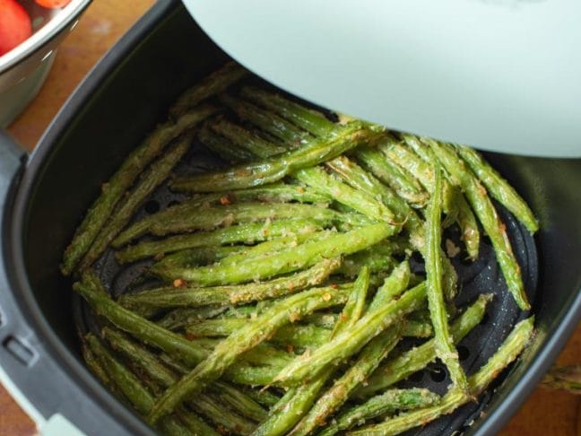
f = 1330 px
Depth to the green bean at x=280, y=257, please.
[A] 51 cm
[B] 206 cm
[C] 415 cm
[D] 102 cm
A
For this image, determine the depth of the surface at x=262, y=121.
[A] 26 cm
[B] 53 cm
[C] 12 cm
B
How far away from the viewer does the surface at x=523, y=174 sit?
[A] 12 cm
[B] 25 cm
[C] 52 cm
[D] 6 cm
C
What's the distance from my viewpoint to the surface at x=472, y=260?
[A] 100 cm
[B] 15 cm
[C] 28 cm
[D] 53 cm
D
